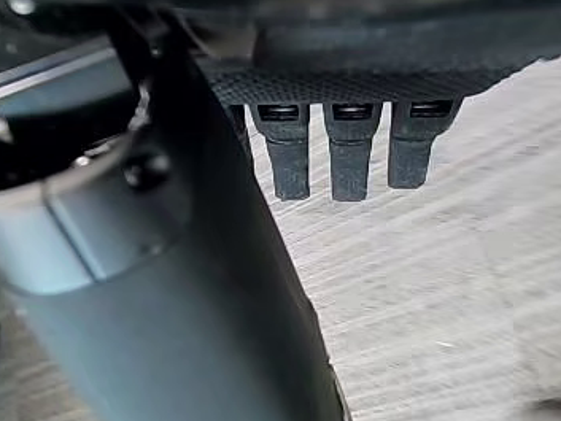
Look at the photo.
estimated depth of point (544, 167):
53.2 cm
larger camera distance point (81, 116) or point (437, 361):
point (437, 361)
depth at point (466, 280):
55.5 cm
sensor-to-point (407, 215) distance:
61.4 cm
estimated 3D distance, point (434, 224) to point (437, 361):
16.7 cm
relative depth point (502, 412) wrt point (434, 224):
-8.4 cm
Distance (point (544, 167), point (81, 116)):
57.4 cm
